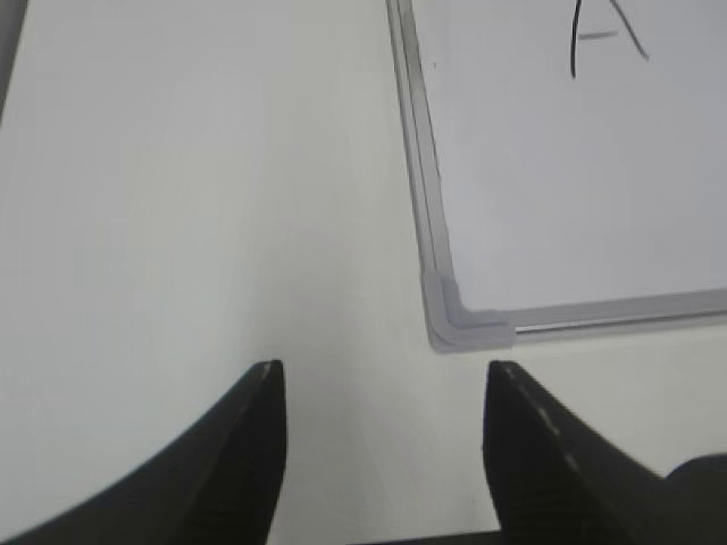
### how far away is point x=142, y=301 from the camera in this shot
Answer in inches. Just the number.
14.4

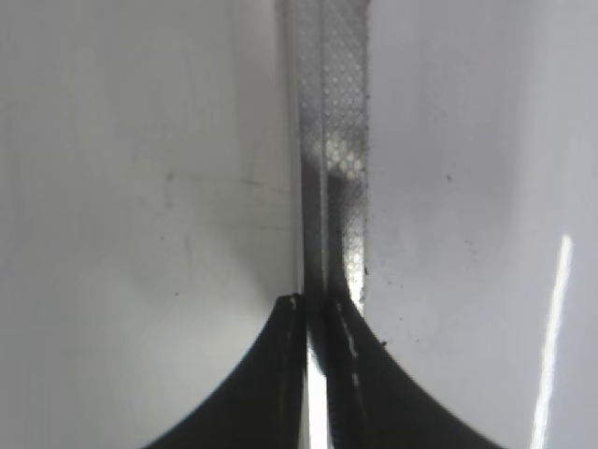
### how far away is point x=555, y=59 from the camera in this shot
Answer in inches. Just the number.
4.1

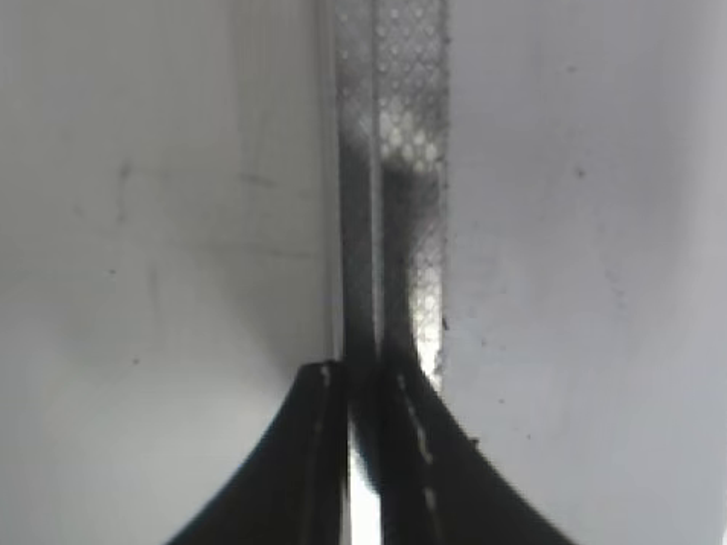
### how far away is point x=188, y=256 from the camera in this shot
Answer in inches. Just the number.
4.4

